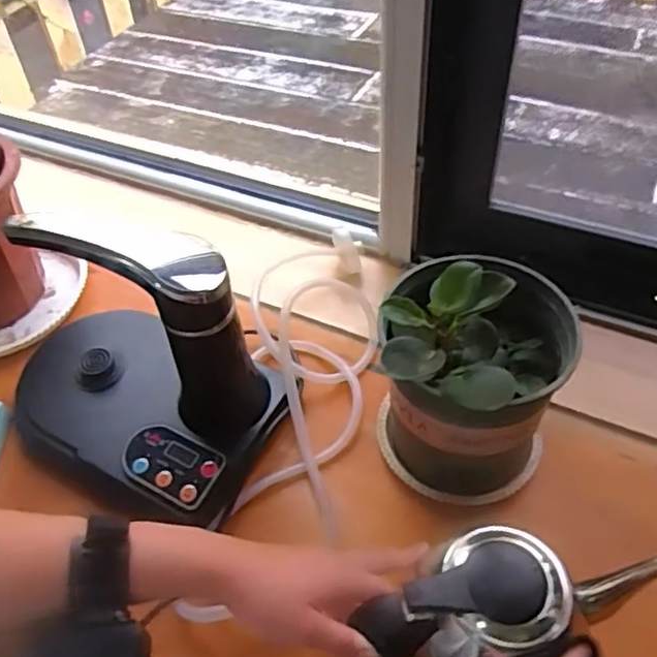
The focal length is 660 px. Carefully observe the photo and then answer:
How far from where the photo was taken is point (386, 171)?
773mm

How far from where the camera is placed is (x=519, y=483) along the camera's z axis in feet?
1.959

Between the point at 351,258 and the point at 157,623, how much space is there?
16.91 inches

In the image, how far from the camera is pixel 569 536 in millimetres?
587

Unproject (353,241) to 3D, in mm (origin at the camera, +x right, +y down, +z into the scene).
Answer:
(29, -102, 772)

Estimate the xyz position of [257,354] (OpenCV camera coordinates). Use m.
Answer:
(-0.075, 0.028, 0.701)

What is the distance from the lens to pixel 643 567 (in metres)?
0.446

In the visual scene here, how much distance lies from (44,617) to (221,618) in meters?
0.153

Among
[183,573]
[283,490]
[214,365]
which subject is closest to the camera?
[183,573]

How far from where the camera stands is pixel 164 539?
17.12 inches

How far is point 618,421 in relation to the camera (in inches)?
25.07

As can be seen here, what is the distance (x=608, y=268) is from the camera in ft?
2.432

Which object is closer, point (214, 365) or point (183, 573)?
point (183, 573)

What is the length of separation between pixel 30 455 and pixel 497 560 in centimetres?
47.0

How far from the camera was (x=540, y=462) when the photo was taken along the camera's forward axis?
0.621 m

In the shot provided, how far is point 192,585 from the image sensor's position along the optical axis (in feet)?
1.383

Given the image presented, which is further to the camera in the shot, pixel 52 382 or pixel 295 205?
pixel 295 205

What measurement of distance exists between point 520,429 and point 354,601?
18.3 cm

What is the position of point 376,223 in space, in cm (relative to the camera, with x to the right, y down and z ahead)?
(5.9, -13.0, 81.7)

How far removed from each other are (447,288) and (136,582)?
27.6 centimetres

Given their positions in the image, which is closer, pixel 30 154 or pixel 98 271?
pixel 98 271

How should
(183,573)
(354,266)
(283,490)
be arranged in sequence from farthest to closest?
(354,266)
(283,490)
(183,573)

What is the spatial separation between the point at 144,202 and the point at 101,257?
42.9 centimetres
